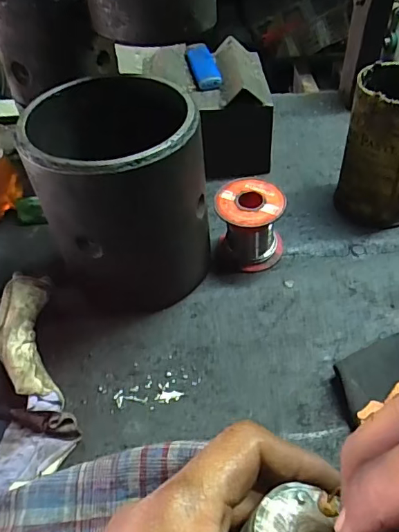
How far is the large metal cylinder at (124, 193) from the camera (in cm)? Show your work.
Edges: (114, 75), (116, 307)
Real size ≈ 16.6 cm
Size in pixels = sqrt((116 - 114)^2 + (307 - 75)^2) = 232 px
Focal length ≈ 460 px
Depth = focal length * real size / size in pixels = 460 * 16.6 / 232 = 32.9 cm
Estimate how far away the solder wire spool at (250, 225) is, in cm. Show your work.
Edges: (250, 177), (250, 273)
Real size ≈ 7.6 cm
Size in pixels = 273 - 177 = 96 px
Depth = focal length * real size / size in pixels = 460 * 7.6 / 96 = 36.4 cm
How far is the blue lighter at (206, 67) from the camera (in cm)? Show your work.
Edges: (194, 44), (212, 90)
Real size ≈ 4.8 cm
Size in pixels = sqrt((212 - 194)^2 + (90 - 44)^2) = 49 px
Depth = focal length * real size / size in pixels = 460 * 4.8 / 49 = 45.1 cm
